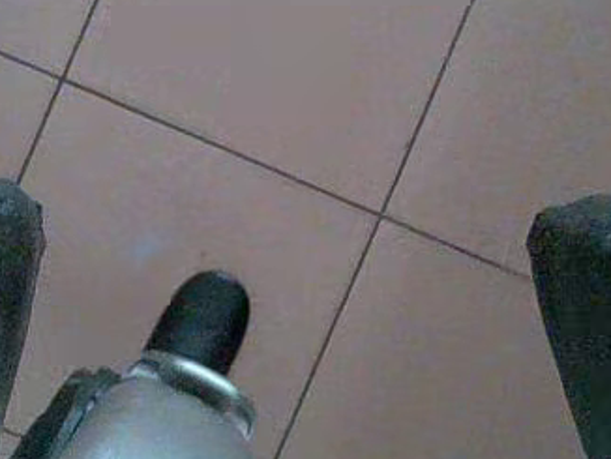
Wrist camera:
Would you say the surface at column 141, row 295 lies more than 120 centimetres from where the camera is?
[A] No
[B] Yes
[A]
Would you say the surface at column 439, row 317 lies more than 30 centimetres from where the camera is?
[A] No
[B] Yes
[B]
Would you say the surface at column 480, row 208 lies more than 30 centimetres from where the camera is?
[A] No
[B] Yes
[B]
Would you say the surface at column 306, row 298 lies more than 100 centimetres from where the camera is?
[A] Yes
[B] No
[B]
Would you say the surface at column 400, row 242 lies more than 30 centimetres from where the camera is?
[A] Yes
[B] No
[A]
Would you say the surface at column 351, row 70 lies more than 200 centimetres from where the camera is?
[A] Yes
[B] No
[B]
